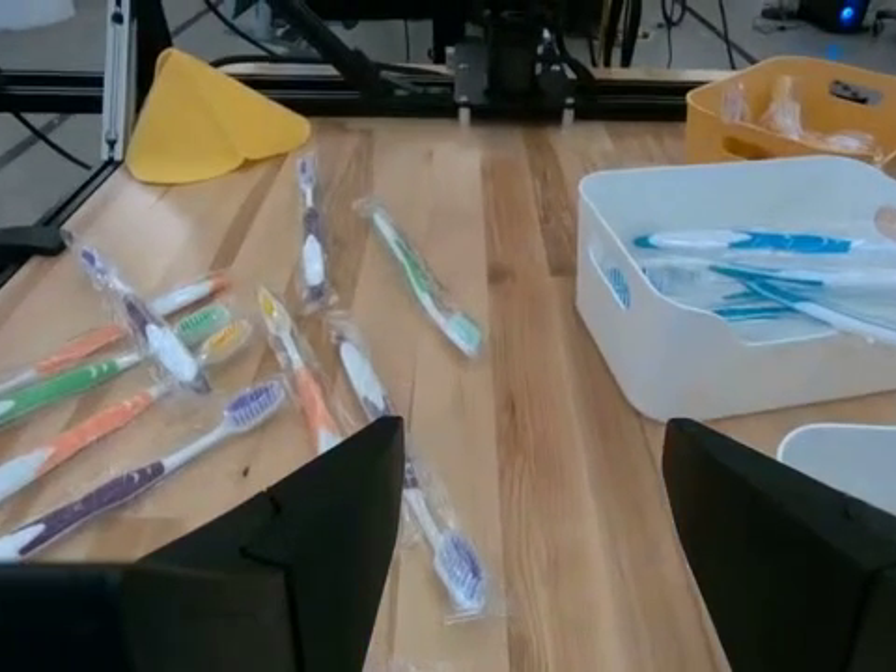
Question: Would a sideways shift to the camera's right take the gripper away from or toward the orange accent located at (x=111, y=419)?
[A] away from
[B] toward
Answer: A

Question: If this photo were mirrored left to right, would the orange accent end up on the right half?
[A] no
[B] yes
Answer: B

